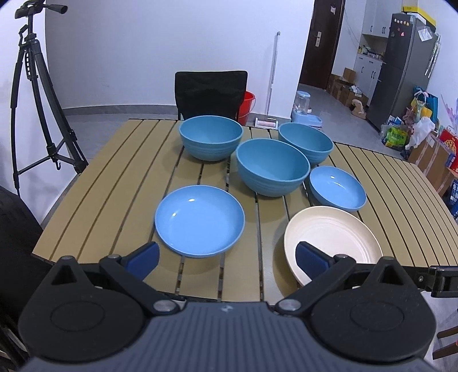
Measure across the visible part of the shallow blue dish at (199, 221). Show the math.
Physical size ~ 14.2 cm
Edge pixels: (154, 221), (244, 221)
Apparent size = 244 - 154 = 90 px
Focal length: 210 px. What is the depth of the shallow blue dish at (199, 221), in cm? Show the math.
Distance from the camera = focal length * physical size / apparent size = 210 * 14.2 / 90 = 33.1 cm
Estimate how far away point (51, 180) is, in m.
0.793
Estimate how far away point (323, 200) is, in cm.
39.7
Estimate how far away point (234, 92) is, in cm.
97.2
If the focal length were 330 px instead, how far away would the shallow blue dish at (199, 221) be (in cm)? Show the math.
Distance from the camera = focal length * physical size / apparent size = 330 * 14.2 / 90 = 52.1 cm
